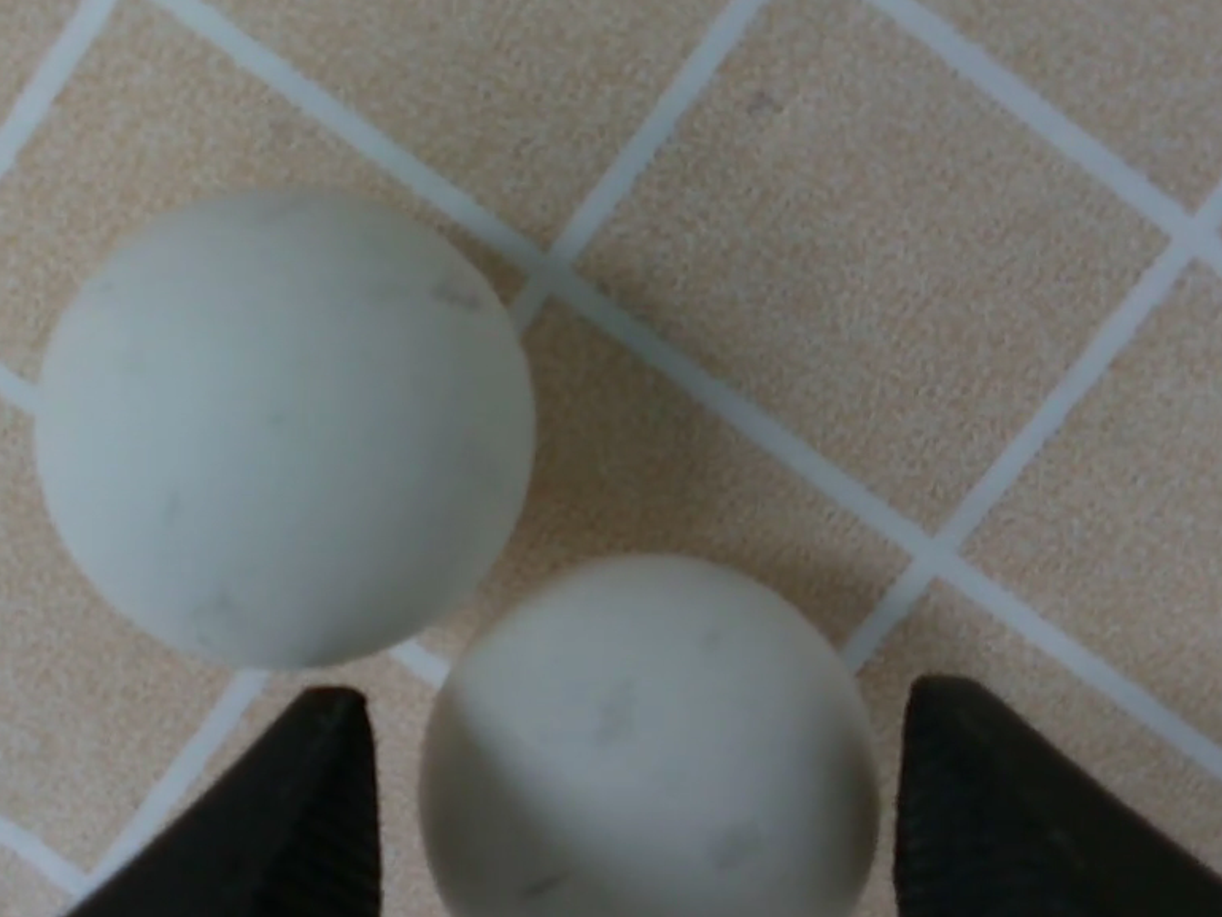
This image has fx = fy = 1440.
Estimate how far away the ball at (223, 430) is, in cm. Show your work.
Actual span ≈ 3.8 cm
Opposite edges: (35, 430), (534, 430)
Span in the image = 534 - 35 = 499 px
Distance from the camera = focal length · actual span / span in the image = 1440 · 3.8 / 499 = 11.0 cm
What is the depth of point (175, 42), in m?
0.134
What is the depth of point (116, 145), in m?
0.135
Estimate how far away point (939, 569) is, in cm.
14.4
